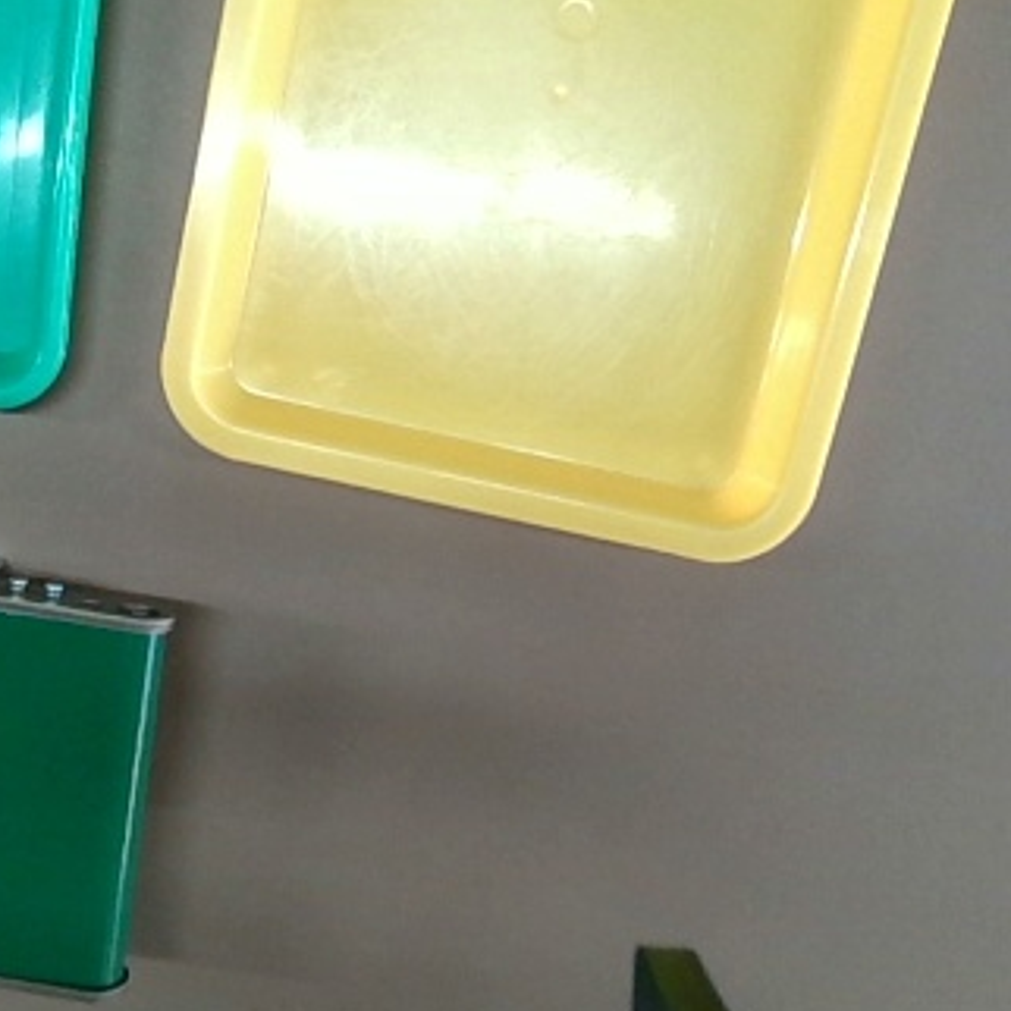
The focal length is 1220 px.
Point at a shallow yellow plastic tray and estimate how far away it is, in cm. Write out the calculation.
Location: (579, 42)
Opposite edges: (223, 33), (902, 176)
Apparent size = sqrt((902 - 223)^2 + (176 - 33)^2) = 694 px
True size ≈ 26.3 cm
Depth = focal length * true size / apparent size = 1220 * 26.3 / 694 = 46.2 cm
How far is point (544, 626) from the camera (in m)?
0.522
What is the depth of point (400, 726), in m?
0.533
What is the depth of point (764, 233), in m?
0.488
